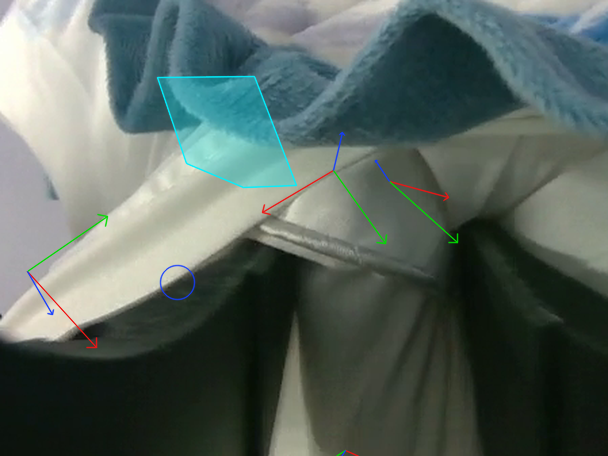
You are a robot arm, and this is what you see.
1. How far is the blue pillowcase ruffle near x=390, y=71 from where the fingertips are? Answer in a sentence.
The blue pillowcase ruffle near x=390, y=71 sits 7.2 cm from the gripper's fingertips.
